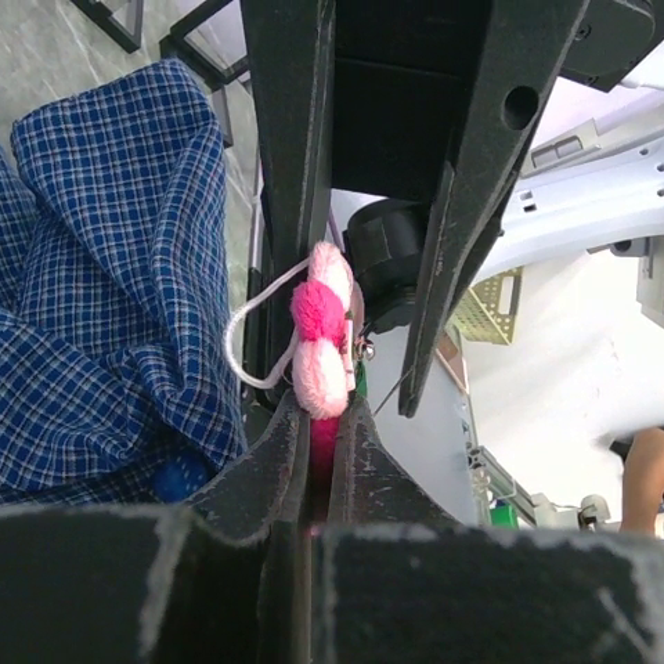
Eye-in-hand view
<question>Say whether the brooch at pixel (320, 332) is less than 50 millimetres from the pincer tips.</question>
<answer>yes</answer>
